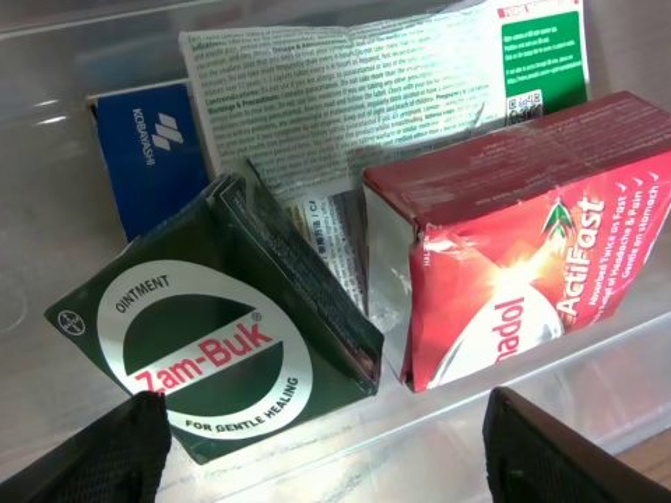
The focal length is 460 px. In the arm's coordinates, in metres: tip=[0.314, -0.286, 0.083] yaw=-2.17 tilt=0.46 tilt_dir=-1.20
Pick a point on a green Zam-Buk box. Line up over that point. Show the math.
Green Zam-Buk box: at (217, 322)
Going straight down, the gripper lands at: (293, 387)
Offset right in the picture: about -0.018 m
Offset up in the picture: about 0.017 m
Picture right, in the arm's axes = (cos(yaw), sin(yaw)) = (cos(-2.17), sin(-2.17)) = (-0.564, -0.826)
Picture up, in the arm's axes = (-sin(yaw), cos(yaw)) = (0.826, -0.564)
Move = offset right * picture right + offset up * picture up = -0.018 * (-0.564, -0.826) + 0.017 * (0.826, -0.564) = (0.024, 0.005) m
Target = tip + move = (0.314, -0.286) + (0.024, 0.005) = (0.338, -0.281) m
Distance to move = sqrt(0.024^2 + 0.005^2) = 0.025 m
Already lined up (within 0.02 m)? 0.025 >= 0.02, so no
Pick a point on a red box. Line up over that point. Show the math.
Red box: at (524, 211)
Going straight down, the gripper lands at: (293, 387)
Offset right in the picture: about 0.053 m
Offset up in the picture: about 0.043 m
Picture right, in the arm's axes = (cos(yaw), sin(yaw)) = (cos(-2.17), sin(-2.17)) = (-0.564, -0.826)
Picture up, in the arm's axes = (-sin(yaw), cos(yaw)) = (0.826, -0.564)
Move = offset right * picture right + offset up * picture up = 0.053 * (-0.564, -0.826) + 0.043 * (0.826, -0.564) = (0.006, -0.068) m
Target = tip + move = (0.314, -0.286) + (0.006, -0.068) = (0.320, -0.354) m
Distance to move = sqrt(0.006^2 + (-0.068)^2) = 0.068 m
Already lined up (within 0.02 m)? 0.068 >= 0.02, so no
